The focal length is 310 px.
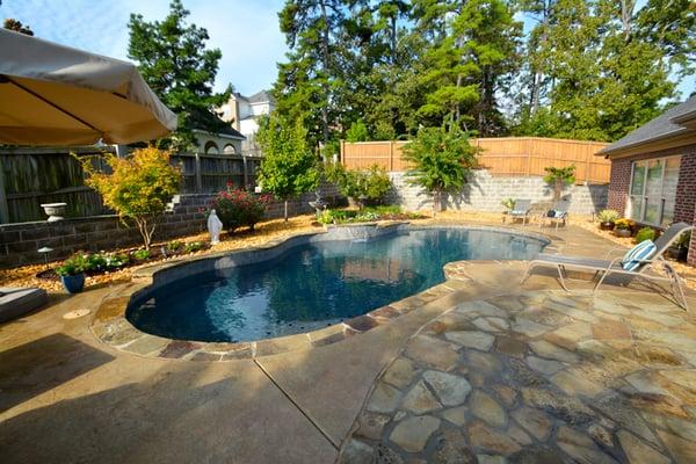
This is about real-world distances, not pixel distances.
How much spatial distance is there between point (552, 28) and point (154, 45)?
22.3 m

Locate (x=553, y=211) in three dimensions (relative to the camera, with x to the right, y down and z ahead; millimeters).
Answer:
(6578, -649, 10062)

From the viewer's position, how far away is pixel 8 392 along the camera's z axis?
2.38 m

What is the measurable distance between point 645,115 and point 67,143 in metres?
23.8

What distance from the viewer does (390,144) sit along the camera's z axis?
15.4 metres

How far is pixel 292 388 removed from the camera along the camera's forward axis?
2385mm

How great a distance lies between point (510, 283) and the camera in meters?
4.75

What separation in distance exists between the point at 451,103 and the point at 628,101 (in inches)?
344

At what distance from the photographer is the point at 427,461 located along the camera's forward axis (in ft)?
5.82

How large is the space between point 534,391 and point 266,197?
355 inches

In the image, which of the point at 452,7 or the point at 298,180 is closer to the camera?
the point at 298,180

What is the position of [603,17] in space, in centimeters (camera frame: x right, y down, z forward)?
(1370, -1147, 1688)

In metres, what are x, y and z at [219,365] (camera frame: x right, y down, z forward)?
(-1.10, 1.15, 2.71)

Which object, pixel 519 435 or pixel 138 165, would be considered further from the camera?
pixel 138 165

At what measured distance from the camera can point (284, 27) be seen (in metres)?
19.8

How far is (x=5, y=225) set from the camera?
212 inches

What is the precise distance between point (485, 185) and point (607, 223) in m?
5.31

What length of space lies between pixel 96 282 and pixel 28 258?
1.90m

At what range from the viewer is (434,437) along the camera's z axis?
6.34 feet

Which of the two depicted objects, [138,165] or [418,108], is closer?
[138,165]

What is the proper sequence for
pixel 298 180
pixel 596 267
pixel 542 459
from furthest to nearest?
pixel 298 180
pixel 596 267
pixel 542 459

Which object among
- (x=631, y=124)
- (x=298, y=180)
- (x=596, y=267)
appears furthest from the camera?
(x=631, y=124)

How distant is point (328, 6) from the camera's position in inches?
772
